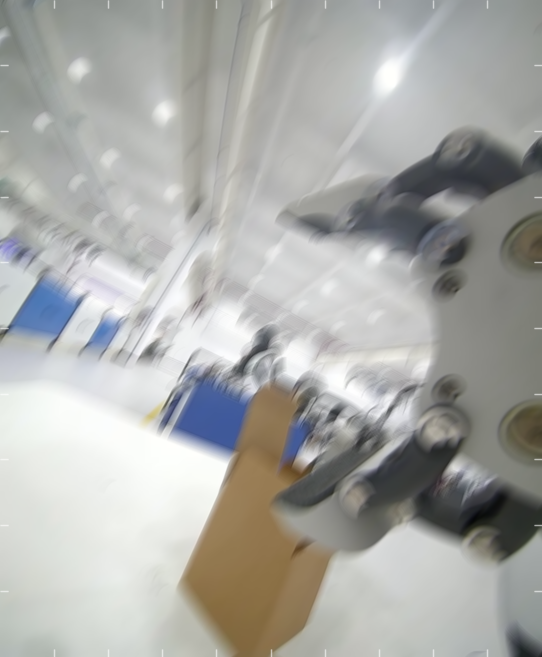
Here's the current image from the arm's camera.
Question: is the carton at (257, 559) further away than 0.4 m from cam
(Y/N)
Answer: N.

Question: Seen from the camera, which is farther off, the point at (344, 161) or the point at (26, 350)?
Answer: The point at (344, 161).

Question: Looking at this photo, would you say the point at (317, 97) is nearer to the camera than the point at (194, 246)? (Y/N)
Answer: Y.

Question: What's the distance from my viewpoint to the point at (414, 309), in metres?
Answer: 6.61 m.

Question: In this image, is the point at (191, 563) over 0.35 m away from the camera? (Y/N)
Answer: N.

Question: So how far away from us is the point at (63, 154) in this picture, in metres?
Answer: 4.39 m.

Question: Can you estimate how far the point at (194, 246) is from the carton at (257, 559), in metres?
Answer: 7.28 m.

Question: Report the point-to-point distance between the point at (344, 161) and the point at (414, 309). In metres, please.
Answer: 4.15 m.

